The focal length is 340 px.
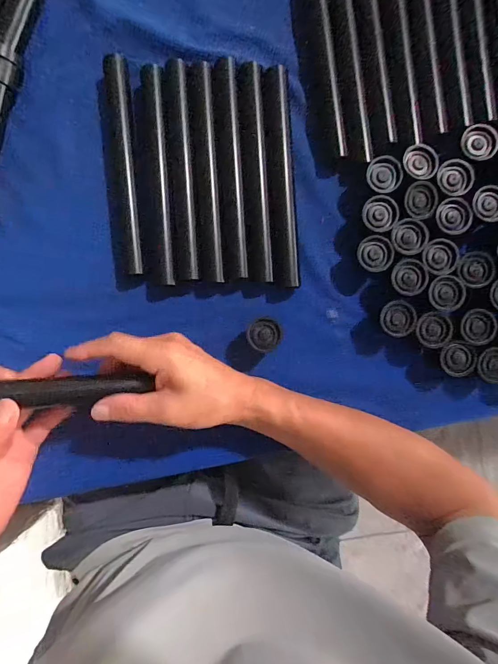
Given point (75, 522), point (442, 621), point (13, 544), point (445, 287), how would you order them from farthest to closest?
point (13, 544)
point (75, 522)
point (445, 287)
point (442, 621)

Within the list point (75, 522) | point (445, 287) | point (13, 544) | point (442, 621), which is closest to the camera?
point (442, 621)

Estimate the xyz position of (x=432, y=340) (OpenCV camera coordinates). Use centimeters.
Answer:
(17.9, 0.8, 33.5)

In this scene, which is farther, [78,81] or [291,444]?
[78,81]

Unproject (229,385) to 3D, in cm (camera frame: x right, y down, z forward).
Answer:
(-1.7, 4.6, 29.8)

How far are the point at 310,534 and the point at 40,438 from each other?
332 millimetres

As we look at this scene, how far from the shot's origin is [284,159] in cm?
34.4

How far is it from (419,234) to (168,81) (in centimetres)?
29.2

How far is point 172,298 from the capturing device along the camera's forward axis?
36.2cm

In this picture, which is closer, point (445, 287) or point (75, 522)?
point (445, 287)

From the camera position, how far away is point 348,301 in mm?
360

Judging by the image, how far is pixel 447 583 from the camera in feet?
0.851

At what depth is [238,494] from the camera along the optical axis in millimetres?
423

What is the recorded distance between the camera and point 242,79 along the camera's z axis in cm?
34.7

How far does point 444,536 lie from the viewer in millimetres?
293

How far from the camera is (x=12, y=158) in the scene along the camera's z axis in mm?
358

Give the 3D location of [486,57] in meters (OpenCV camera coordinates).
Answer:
(0.239, -0.277, 0.347)

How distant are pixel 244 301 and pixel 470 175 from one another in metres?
0.249

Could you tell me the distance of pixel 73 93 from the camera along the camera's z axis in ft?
1.193

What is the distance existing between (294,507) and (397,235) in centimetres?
34.3

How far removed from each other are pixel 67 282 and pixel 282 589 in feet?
1.153

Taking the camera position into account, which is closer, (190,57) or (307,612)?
(307,612)

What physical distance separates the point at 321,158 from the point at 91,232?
0.833ft
